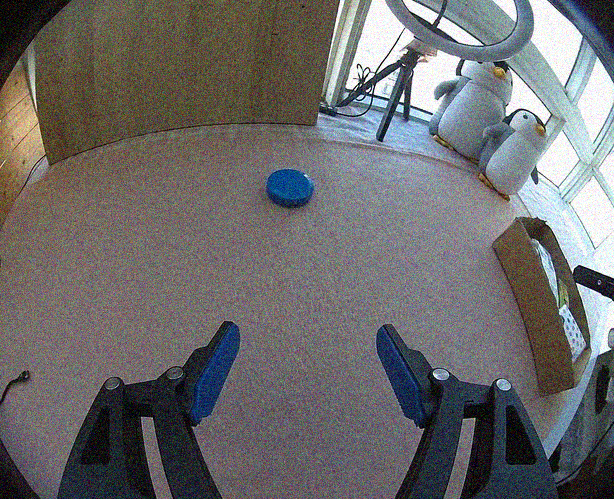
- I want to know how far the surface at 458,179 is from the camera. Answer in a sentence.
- In camera coordinates, the surface at 458,179 has a depth of 35.3 cm.
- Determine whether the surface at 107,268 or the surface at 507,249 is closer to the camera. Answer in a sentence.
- For the surface at 107,268 versus the surface at 507,249, closer to the camera is the surface at 107,268.
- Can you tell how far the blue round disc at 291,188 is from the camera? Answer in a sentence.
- Seen from the camera, the blue round disc at 291,188 lies at a depth of 23.4 cm.
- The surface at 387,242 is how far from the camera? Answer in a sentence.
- The estimated depth of the surface at 387,242 from the camera is 23.6 cm.
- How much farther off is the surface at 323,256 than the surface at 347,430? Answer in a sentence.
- Compared with the surface at 347,430, the surface at 323,256 is farther from the lens by 7.4 cm.
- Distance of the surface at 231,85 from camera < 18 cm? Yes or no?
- No
